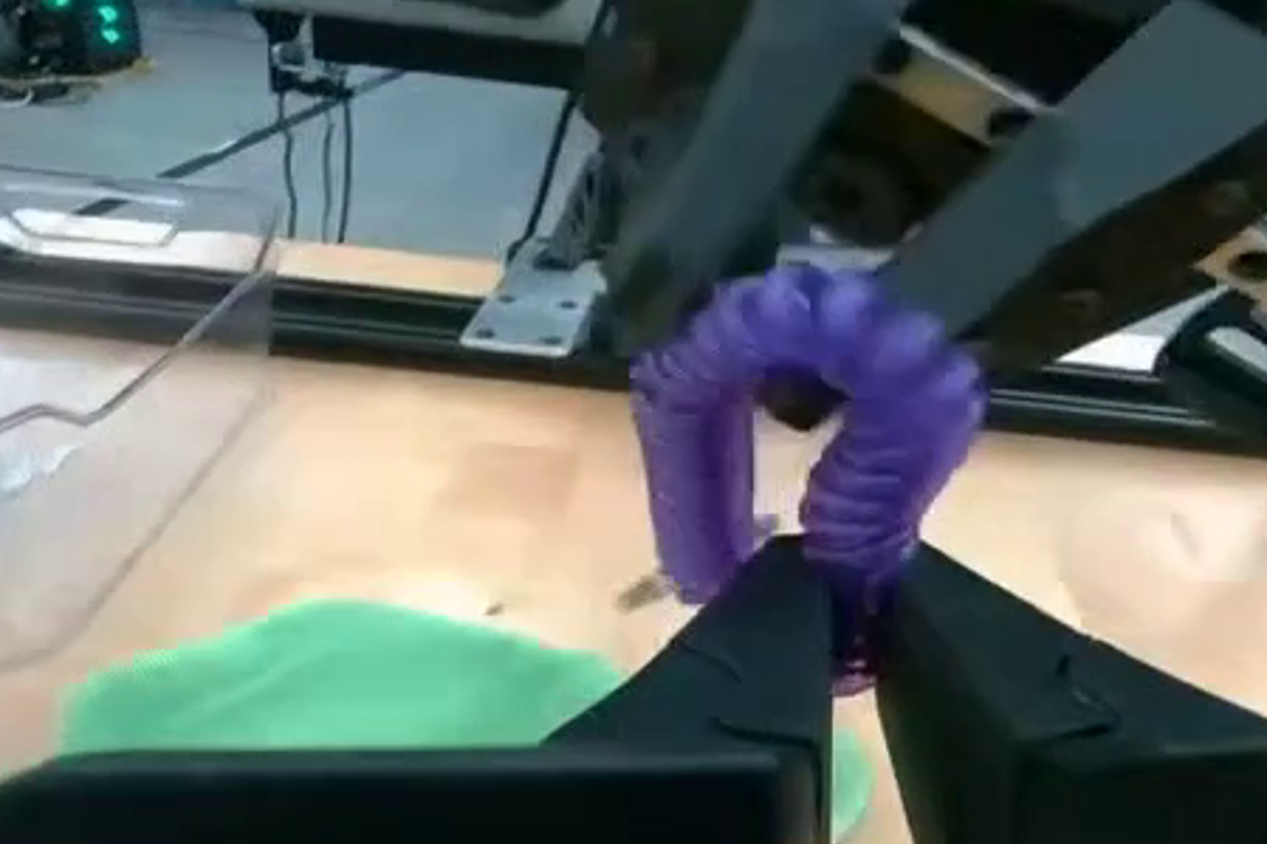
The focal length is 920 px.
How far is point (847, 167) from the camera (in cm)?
13.0
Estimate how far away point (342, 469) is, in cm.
38.1
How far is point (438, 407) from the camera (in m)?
0.43
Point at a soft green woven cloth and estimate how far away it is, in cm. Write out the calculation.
Position in the image: (334, 676)
Opposite edges: (87, 679), (615, 671)
Apparent size = sqrt((615 - 87)**2 + (679 - 671)**2) = 528 px
Real size ~ 15.5 cm
Depth = focal length * real size / apparent size = 920 * 15.5 / 528 = 27.0 cm
